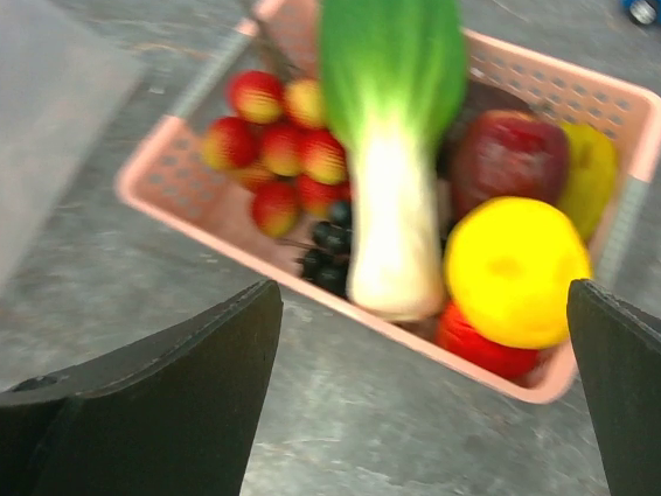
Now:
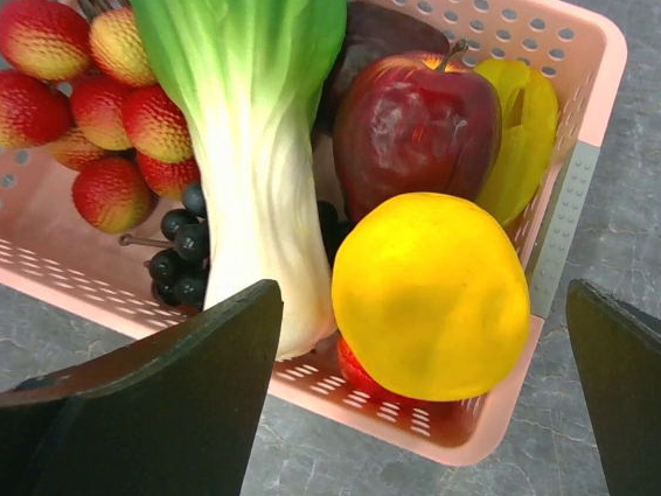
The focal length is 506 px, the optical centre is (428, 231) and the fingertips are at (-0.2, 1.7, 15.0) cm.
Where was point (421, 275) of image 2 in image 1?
[513, 247]
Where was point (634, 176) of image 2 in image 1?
out of view
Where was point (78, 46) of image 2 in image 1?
[279, 101]
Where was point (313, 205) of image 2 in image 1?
[435, 213]
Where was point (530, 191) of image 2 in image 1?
[592, 221]
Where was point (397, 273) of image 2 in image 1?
[496, 246]
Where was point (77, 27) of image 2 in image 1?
[279, 89]
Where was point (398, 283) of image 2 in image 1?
[497, 252]
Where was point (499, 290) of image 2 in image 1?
[568, 260]
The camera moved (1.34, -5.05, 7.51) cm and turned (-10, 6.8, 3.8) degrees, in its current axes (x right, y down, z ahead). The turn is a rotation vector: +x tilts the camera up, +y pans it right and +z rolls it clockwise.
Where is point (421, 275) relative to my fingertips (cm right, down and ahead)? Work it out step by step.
In image 1: (513, 247)
Lens distortion: small
Corrected for the turn = (513, 247) rotated by (10, -6.8, -3.8) degrees = (451, 155)
Shift in y = 155 - 275 = -120 px
Pixels from centre = 155 - 231 = -76 px
Depth = (focal length * move down - pixels from centre * move ahead) / shift = (506 * (-5.05) - (-76) * 7.51) / (-120) = (-2555.3 - (-570.76)) / (-120) = -1984.54 / (-120) = 16.5 cm
Right of the camera = (x - centre x) * depth / focal length = (421 - 428) * 16.5 / 506 = -0.2 cm
Down from the camera = (y - centre y) * depth / focal length = (275 - 231) * 16.5 / 506 = 1.4 cm
Offset = (right, down, depth) - fingertips = (-0.2, 1.4, 16.5) - (-0.2, 1.7, 15.0) = (0.0, -0.3, 1.5) cm
Between the fingers? maybe
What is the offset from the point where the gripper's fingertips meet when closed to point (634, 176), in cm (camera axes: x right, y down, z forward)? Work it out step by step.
In image 1: out of view, so can't triangulate
Depth ≈ 30.7 cm
Right of the camera = (x - centre x) * depth / focal length = (634 - 428) * 30.7 / 506 = 12.5 cm
Down from the camera = (y - centre y) * depth / focal length = (176 - 231) * 30.7 / 506 = -3.3 cm
Offset = (right, down, depth) - fingertips = (12.5, -3.3, 30.7) - (-0.2, 1.7, 15.0) = (12.7, -5.0, 15.7) cm
Between the fingers? no
